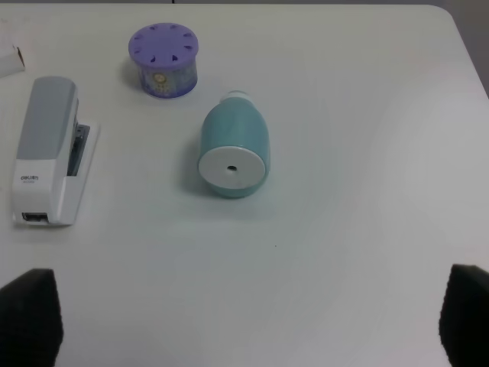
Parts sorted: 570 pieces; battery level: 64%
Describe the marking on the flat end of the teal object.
There is a small dark spot near the middle of its pale, round end.
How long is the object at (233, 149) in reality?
101 millimetres
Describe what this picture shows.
A grey and white stapler, a teal rounded object and a small purple round container sit on a pale tabletop, with dark gripper fingers at the lower edges.
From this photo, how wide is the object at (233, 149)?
63 millimetres
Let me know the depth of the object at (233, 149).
389 millimetres
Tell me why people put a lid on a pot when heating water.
A lid keeps the heat in, so the water boils sooner.
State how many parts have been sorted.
570 pieces have been sorted.
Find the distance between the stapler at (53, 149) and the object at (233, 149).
150 millimetres
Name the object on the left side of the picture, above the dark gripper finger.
It is a stapler.
